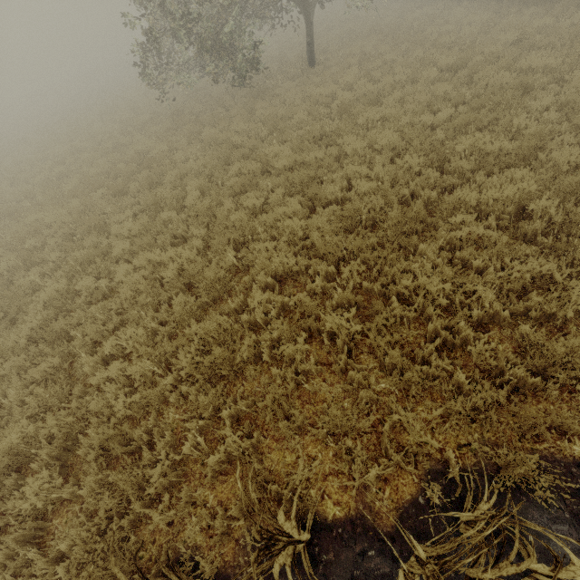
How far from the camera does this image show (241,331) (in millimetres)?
4859

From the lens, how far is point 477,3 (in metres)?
15.4

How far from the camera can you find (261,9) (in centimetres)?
1350

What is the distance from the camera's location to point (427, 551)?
2.34 metres

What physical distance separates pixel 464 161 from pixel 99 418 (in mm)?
8410

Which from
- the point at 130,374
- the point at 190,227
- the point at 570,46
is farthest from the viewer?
the point at 570,46

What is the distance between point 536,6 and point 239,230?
1644 centimetres

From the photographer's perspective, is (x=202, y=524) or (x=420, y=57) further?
(x=420, y=57)

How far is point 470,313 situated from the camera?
4250mm

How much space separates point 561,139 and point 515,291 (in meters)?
4.25

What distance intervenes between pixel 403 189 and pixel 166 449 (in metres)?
6.35

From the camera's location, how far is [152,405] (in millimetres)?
4625

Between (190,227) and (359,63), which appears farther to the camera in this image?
(359,63)

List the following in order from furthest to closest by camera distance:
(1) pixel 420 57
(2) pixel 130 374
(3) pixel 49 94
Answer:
(3) pixel 49 94
(1) pixel 420 57
(2) pixel 130 374

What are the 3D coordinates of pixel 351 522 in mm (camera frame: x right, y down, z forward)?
(650, 2470, 3082)

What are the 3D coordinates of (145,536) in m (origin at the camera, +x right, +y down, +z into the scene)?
(-1.72, 2.94, 3.45)

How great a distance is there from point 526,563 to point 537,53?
12.3 m

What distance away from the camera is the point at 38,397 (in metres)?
4.77

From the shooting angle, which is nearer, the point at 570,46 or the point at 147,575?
the point at 147,575

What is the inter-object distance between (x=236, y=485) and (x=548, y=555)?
315cm

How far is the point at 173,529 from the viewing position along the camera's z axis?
3.43 m

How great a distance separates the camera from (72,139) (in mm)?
18766

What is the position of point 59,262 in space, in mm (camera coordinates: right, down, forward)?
(-6592, -790, 8289)
